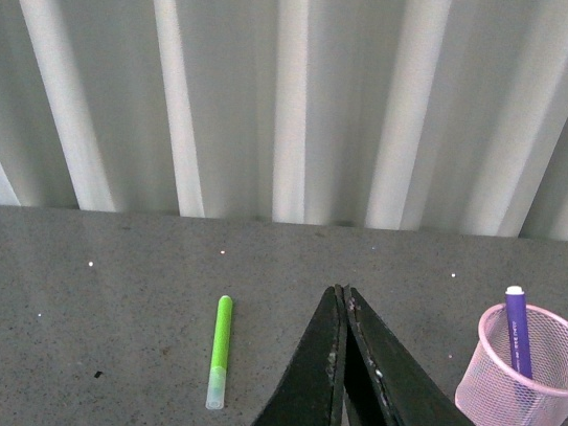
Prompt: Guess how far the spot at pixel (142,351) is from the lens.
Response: Roughly 16.8 in.

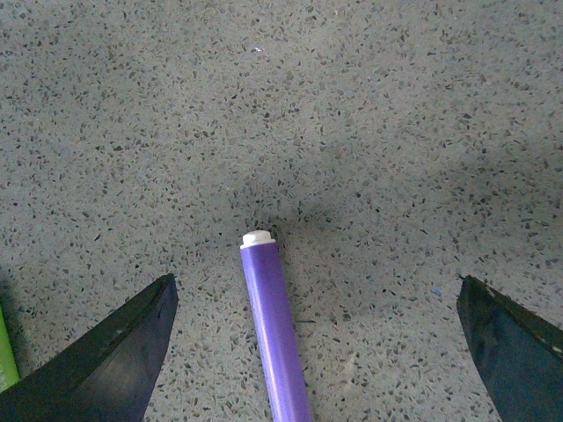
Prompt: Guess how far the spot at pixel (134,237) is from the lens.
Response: Roughly 6.3 in.

